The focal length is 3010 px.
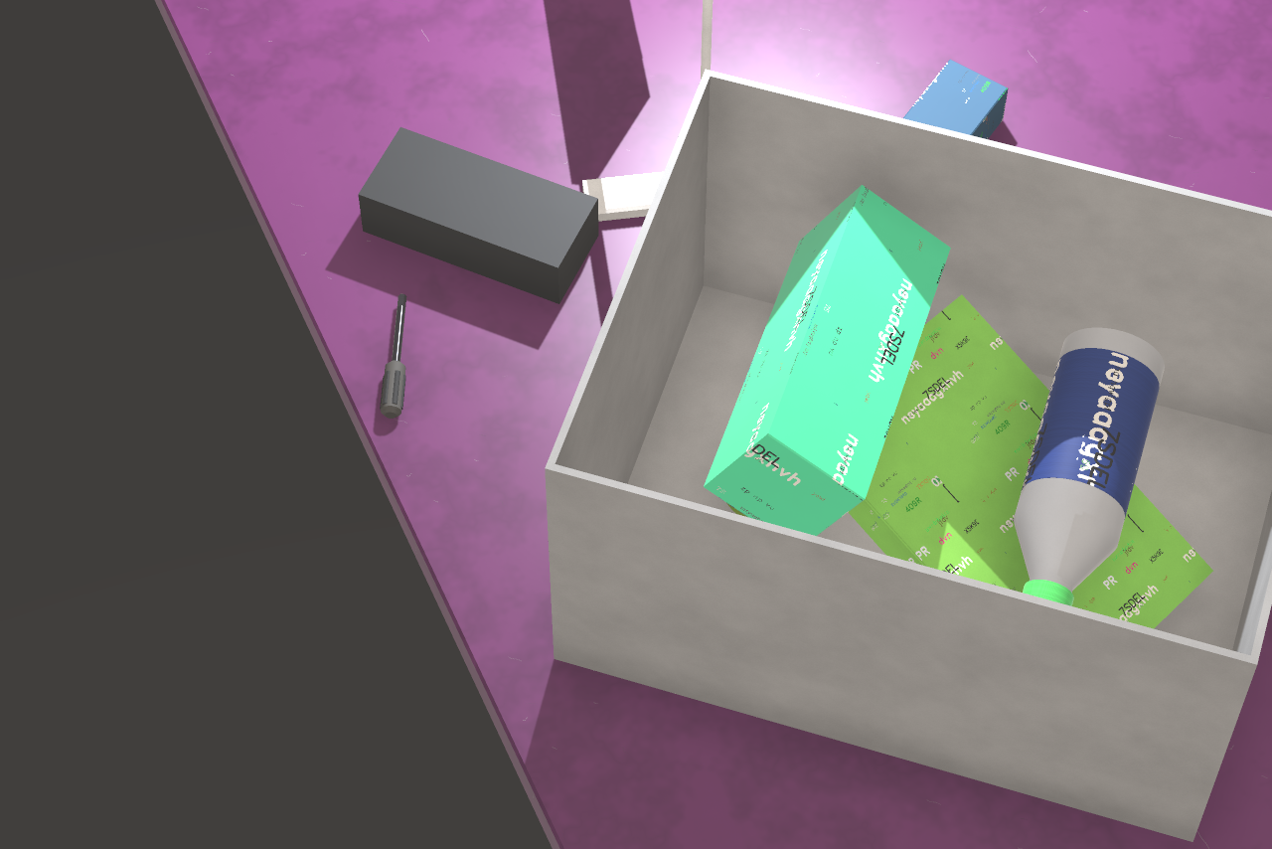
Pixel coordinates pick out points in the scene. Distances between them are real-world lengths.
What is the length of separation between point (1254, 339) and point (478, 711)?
97.0 cm

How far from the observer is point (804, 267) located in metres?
1.820

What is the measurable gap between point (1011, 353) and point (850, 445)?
204 mm

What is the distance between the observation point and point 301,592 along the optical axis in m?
2.686

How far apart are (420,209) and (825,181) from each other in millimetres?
286

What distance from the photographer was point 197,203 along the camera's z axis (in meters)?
2.922

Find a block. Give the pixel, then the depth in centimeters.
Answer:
(479,215), 198.3 centimeters

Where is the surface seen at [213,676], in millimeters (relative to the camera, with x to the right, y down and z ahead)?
(-371, 221, 2639)

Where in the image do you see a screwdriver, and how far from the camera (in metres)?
[395,370], 1.949 metres

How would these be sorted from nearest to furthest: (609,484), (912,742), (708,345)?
1. (609,484)
2. (912,742)
3. (708,345)

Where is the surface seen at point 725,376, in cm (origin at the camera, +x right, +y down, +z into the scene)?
(5.9, -3.1, 196.0)

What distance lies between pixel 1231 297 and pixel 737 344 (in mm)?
329

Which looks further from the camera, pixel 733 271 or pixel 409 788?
pixel 409 788

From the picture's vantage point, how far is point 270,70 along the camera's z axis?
82.83 inches

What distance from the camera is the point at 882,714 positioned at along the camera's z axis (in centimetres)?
177.4

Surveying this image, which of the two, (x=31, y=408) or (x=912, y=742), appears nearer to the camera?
(x=912, y=742)

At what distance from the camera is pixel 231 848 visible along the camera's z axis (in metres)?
2.550

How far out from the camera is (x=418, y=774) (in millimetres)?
2587

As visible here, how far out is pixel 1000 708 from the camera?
172.4 centimetres
